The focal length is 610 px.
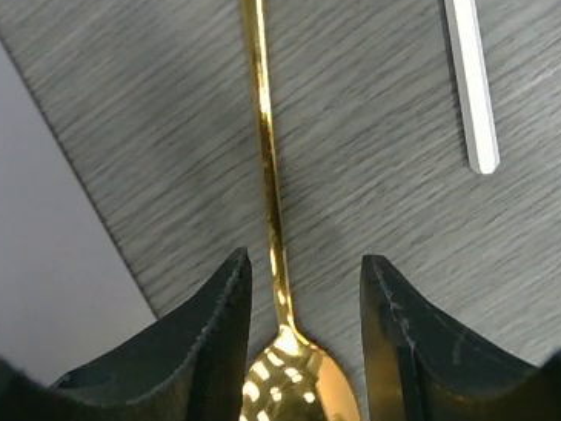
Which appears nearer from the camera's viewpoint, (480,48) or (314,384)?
(480,48)

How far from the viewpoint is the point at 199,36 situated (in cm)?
16.6

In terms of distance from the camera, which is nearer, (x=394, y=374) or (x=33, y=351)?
(x=394, y=374)

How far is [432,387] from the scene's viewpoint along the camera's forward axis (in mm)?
65

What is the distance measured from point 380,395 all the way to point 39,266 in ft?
0.289

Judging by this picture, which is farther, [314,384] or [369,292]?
[314,384]

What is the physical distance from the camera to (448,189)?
167mm

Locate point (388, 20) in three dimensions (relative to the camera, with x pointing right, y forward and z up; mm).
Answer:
(29, 157, 51)

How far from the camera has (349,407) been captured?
0.184 metres

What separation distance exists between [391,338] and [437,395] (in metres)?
0.029

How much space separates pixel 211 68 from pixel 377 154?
0.170 ft

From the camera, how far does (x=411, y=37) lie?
0.158 meters

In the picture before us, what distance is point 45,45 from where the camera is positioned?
17.2 cm

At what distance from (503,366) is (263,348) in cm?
11.8

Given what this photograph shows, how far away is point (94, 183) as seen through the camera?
18.1 centimetres

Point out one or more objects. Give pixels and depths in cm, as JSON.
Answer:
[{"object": "gold spoon", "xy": [260, 63], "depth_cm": 16.4}]

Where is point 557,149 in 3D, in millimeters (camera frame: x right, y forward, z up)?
(76, 160, 17)

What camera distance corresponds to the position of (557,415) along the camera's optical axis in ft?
0.124
